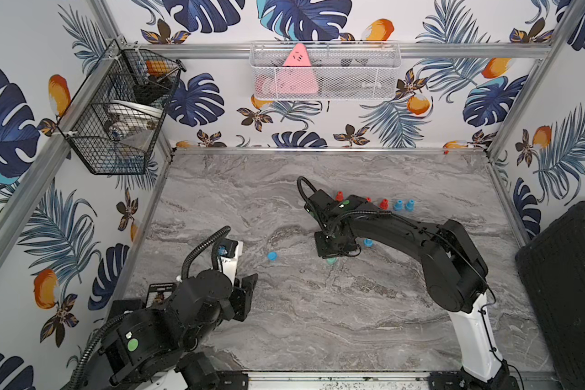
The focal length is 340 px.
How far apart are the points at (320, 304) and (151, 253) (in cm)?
50.7
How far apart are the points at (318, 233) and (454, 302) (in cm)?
40.5
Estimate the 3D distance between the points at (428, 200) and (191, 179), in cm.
79.6
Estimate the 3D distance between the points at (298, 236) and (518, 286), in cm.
61.7
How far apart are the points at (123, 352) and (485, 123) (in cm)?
122.4
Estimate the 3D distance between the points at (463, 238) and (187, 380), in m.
0.566
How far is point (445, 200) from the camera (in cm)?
110.8
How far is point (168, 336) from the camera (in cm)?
49.9
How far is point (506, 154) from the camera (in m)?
1.209
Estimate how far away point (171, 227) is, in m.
1.042
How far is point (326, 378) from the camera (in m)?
0.791
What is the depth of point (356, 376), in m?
0.791
